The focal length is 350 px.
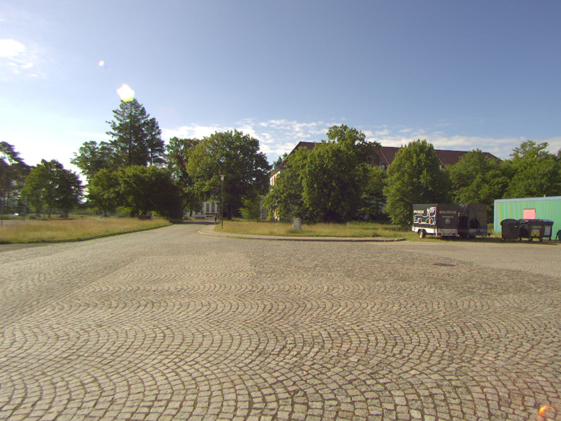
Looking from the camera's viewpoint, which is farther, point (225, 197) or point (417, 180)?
point (225, 197)

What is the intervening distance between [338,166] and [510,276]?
33.1 metres

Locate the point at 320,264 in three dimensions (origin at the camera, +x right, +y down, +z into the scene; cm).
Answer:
(124, 156, 1059)

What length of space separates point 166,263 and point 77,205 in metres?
69.5

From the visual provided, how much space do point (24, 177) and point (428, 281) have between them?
263 ft

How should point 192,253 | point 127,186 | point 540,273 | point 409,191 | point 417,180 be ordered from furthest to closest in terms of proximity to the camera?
point 127,186
point 409,191
point 417,180
point 192,253
point 540,273

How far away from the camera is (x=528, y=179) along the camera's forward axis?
153ft

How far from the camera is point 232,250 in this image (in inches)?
559

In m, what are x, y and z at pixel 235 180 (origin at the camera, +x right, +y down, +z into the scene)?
(-9.32, -5.94, 72.78)

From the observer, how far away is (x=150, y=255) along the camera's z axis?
12439 millimetres

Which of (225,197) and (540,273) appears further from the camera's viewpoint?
(225,197)

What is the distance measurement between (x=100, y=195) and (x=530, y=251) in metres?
74.5

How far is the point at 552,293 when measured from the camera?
676cm

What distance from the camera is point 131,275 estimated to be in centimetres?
857

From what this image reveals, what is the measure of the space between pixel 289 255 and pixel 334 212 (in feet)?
110

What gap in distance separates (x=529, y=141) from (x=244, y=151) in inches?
2386

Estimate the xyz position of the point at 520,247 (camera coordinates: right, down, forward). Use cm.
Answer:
(1203, 175, 1715)

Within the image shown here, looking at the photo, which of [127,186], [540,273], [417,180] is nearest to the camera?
[540,273]

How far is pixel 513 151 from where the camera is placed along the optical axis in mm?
76469

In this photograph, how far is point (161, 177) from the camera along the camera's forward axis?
71.5 m

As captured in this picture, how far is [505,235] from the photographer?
21.7 m

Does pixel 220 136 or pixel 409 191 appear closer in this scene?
pixel 409 191

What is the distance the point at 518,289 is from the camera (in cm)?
716
